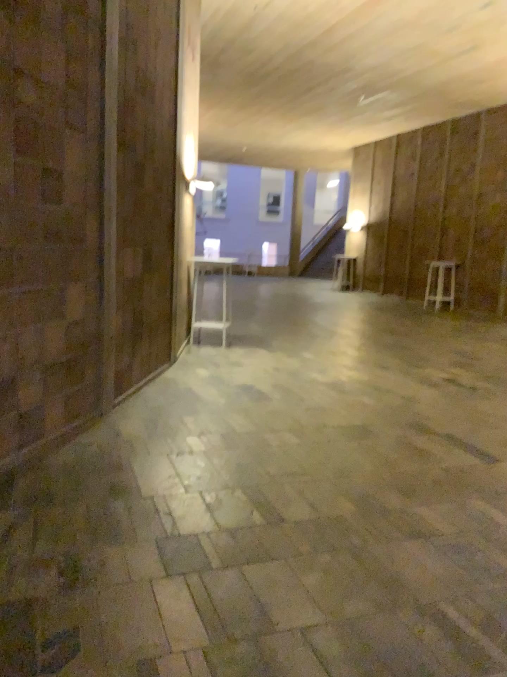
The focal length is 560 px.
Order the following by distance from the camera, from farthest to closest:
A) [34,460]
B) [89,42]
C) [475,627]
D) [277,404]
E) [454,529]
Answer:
[277,404]
[89,42]
[34,460]
[454,529]
[475,627]

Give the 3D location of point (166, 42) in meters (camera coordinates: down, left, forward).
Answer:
(-2.53, 0.76, 4.94)

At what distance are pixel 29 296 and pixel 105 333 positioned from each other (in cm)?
100

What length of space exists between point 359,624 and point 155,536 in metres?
1.04

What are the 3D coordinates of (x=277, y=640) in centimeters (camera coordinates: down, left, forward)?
(111, -9, 202)

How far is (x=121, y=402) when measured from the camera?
185 inches

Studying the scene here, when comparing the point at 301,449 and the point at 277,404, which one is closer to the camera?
the point at 301,449

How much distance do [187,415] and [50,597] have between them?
2350 millimetres

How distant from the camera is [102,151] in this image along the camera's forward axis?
4.14 meters

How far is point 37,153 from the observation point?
3.39 meters

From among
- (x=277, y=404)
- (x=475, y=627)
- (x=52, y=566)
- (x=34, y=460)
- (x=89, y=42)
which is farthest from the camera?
(x=277, y=404)

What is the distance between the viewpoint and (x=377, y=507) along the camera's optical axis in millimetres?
3143

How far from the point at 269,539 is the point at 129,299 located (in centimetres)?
267

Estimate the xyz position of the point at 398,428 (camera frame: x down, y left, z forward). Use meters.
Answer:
(0.78, -1.17, 4.49)

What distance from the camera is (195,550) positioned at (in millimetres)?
2615

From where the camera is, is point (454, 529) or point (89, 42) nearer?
point (454, 529)

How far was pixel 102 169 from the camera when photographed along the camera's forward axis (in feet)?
13.6

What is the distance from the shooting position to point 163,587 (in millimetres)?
2330

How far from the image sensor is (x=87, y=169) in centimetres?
395

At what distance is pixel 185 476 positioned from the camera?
346 centimetres

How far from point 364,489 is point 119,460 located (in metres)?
1.55

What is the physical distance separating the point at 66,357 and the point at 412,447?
2570mm
